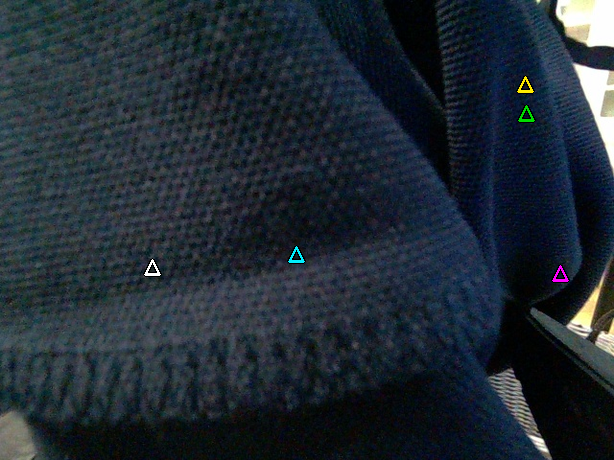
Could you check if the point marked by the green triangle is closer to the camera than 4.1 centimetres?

No.

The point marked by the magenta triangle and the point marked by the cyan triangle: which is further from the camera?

The point marked by the magenta triangle.

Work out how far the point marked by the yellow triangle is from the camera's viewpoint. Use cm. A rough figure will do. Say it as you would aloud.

Seven centimetres.

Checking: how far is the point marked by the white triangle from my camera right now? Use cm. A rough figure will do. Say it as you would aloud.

Six centimetres.

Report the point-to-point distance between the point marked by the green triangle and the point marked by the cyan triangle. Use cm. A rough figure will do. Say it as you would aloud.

Five centimetres.

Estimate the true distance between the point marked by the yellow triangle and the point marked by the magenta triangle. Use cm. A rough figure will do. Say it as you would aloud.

Four centimetres.

